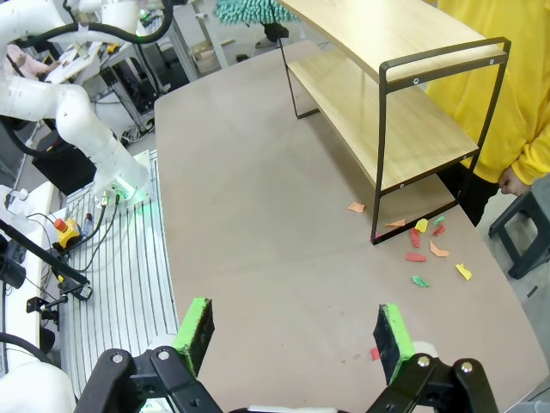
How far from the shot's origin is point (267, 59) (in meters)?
0.994

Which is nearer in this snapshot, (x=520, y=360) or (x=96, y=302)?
(x=520, y=360)

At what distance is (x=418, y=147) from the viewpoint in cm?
40.7

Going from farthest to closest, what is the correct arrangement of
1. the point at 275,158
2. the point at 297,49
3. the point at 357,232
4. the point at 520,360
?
the point at 297,49
the point at 275,158
the point at 357,232
the point at 520,360

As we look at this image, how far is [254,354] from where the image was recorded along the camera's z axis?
0.510 meters

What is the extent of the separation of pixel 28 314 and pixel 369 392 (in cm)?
105.4

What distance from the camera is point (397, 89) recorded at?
0.257m

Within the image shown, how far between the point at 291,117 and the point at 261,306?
0.484 metres

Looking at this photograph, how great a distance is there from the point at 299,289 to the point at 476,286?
30.5 centimetres

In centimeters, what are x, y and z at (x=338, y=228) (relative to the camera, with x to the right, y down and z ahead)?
(12.9, 2.4, 57.5)

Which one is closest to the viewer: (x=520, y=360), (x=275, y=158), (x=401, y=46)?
(x=401, y=46)

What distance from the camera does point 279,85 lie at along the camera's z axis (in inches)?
34.70

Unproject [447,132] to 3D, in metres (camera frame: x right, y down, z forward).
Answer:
(0.262, -0.123, 0.401)

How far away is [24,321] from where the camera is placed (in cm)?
79.9

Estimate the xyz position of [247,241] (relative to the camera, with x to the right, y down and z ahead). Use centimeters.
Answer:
(-4.5, 5.3, 63.9)

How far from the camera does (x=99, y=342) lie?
0.778m

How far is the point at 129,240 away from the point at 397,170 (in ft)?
2.731

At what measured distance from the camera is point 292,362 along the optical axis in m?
0.478

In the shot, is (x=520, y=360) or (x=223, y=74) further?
(x=223, y=74)

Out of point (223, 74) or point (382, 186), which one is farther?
point (223, 74)

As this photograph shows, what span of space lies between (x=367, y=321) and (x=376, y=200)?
0.199 m

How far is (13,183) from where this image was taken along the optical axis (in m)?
2.552

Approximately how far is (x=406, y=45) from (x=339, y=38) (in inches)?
3.17
